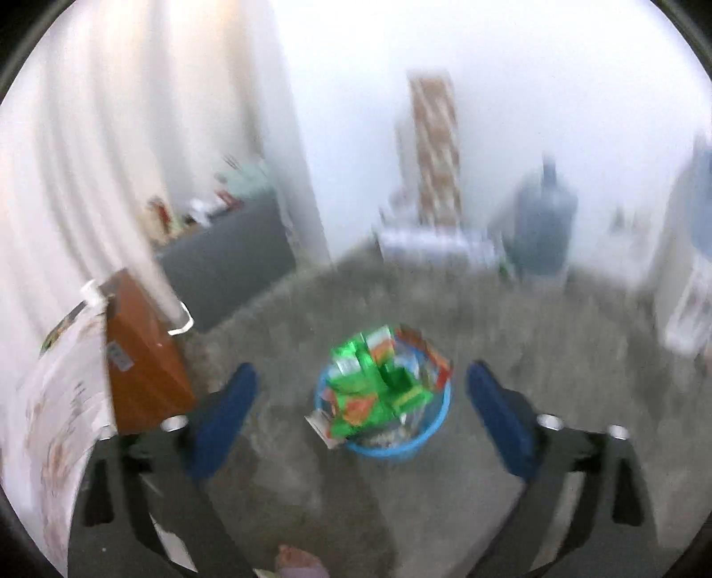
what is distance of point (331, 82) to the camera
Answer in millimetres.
About 843 mm from the camera.
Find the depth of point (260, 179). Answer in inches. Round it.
38 in or so.
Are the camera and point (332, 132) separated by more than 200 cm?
nope
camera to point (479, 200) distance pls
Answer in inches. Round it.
About 41 in.
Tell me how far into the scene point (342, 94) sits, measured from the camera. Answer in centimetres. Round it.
About 90 cm from the camera.
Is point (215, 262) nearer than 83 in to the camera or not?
yep
